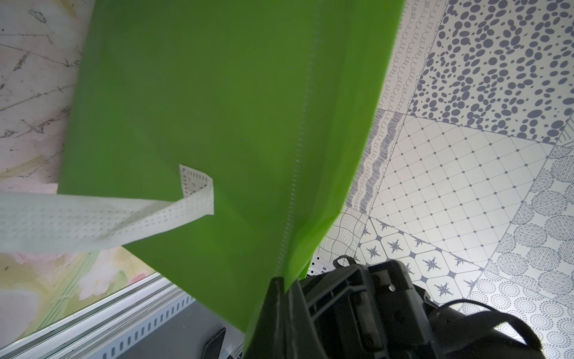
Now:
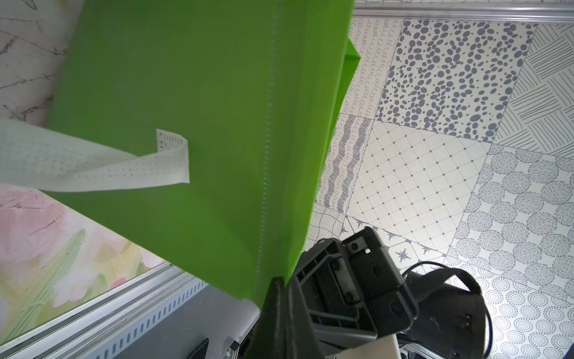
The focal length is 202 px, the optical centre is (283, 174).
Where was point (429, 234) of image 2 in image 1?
[464, 244]
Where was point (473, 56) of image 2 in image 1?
[539, 38]
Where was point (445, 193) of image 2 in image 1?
[487, 200]
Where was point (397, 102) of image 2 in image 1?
[435, 95]
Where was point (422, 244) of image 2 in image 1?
[455, 255]
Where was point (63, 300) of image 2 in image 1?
[87, 294]
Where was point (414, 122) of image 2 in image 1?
[455, 118]
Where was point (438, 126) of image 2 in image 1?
[484, 123]
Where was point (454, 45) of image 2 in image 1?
[514, 24]
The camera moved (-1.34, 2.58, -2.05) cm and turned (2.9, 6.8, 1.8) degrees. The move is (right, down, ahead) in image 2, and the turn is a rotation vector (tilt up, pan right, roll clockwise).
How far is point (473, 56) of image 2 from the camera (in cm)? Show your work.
In image 1: (539, 38)
Lens distortion: small, but non-square pixels can throw off triangulation
Estimated depth ≈ 60.7 cm
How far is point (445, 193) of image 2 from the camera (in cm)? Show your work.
In image 1: (487, 200)
Lens distortion: small
With the camera's turn undone = (487, 200) rotated by (-2.9, -6.8, -1.8) degrees = (445, 202)
Disparity in y = 202 − 193 = 9 px, too small to triangulate
Estimated depth ≈ 65.7 cm
